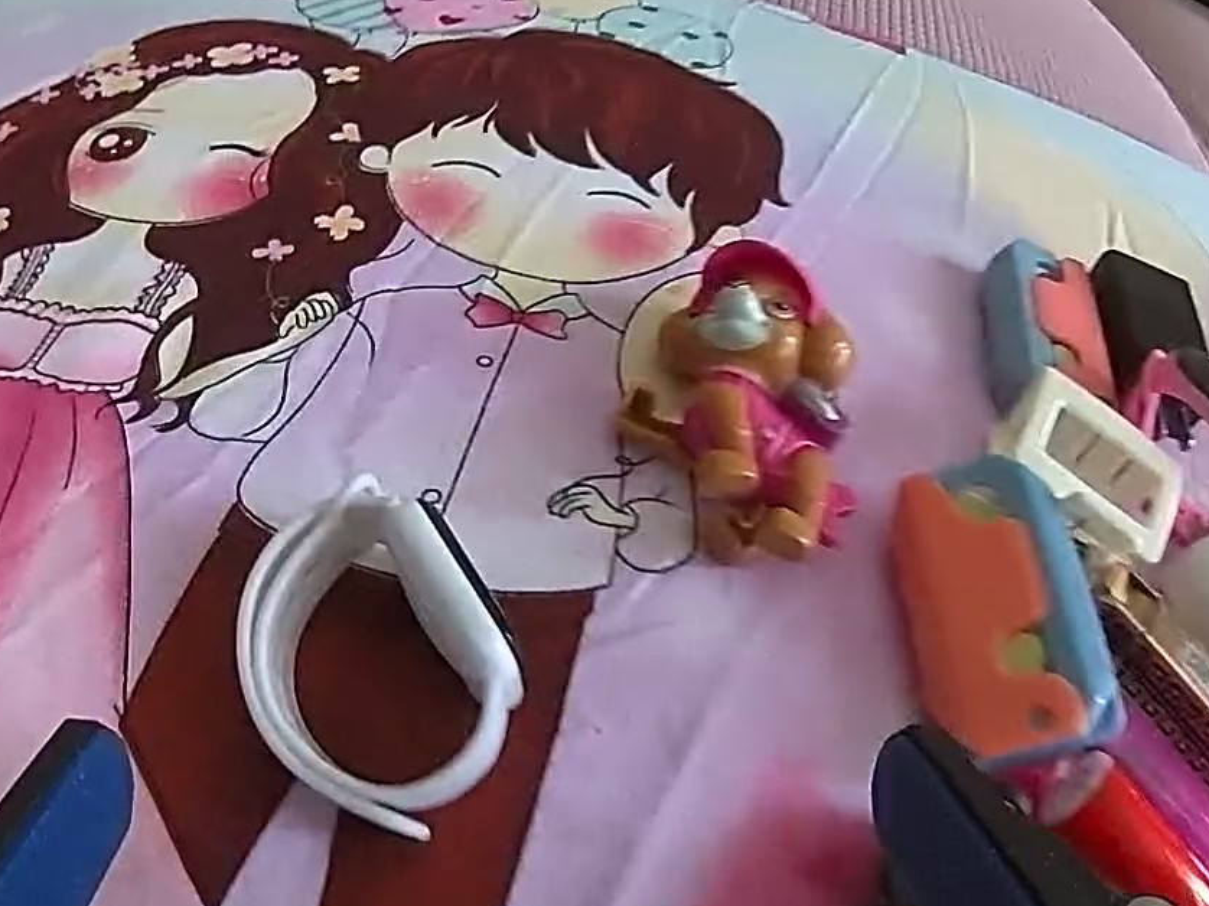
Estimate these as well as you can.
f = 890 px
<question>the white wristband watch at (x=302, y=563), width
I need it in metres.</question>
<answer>0.046 m.</answer>
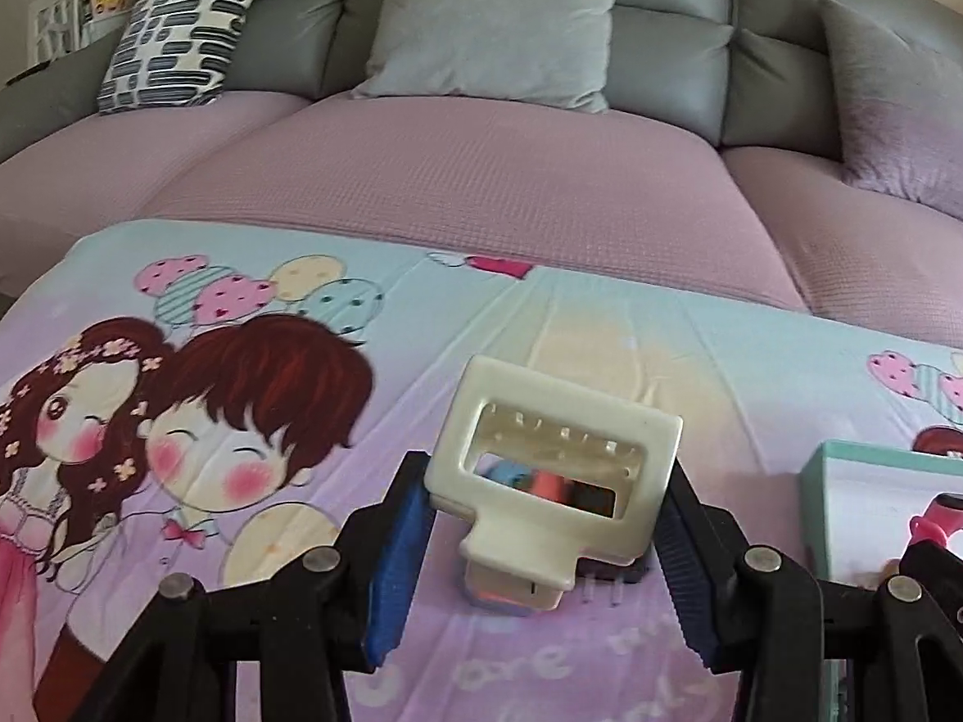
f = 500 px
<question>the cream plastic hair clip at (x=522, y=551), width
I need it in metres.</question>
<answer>0.049 m.</answer>
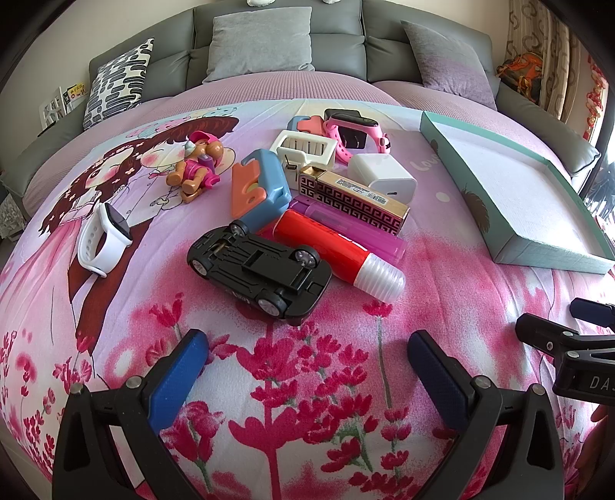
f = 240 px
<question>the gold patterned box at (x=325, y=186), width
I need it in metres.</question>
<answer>0.021 m.</answer>
